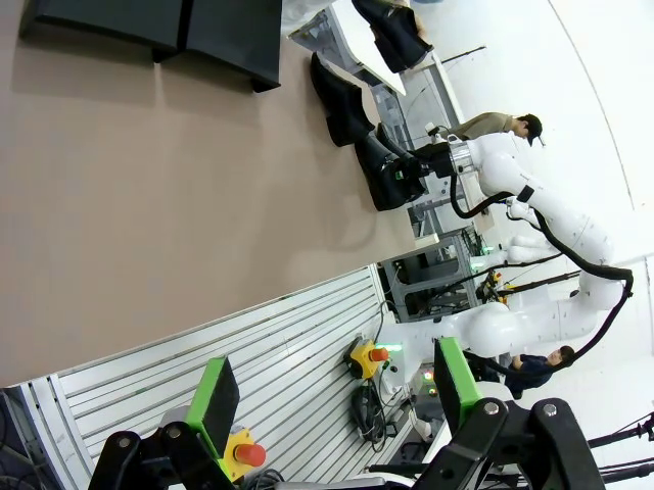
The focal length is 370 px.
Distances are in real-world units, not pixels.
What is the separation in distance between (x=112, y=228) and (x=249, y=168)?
275 mm

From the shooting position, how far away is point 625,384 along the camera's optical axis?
282.1 centimetres

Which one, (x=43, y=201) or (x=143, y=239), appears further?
(x=143, y=239)

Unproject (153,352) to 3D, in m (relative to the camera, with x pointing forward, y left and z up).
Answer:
(0.518, 0.272, -0.158)

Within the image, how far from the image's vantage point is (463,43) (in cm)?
378.0

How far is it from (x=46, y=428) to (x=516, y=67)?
4.61 meters

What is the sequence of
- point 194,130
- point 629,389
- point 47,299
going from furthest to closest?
point 629,389
point 194,130
point 47,299

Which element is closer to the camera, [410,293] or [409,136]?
[410,293]

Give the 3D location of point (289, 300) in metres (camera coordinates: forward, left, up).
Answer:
(0.821, 0.088, -0.111)

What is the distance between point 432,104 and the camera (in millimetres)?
4355

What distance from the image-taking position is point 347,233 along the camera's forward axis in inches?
32.42

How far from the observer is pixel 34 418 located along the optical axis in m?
0.33

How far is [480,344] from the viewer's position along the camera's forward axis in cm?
87.9

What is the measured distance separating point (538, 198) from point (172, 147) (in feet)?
2.72

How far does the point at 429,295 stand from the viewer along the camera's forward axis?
293.0 centimetres

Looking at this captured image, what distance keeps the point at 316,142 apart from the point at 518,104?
12.221 ft

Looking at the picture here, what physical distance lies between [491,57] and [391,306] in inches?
122.53

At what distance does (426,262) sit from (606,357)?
2.40m

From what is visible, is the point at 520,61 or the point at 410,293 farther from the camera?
the point at 520,61

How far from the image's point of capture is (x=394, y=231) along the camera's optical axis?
107.2 centimetres

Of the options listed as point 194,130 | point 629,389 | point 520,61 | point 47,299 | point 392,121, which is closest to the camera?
point 47,299

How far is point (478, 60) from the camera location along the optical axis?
371.0cm

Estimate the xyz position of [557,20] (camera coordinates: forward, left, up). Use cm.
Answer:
(309.4, -262.1, 264.3)
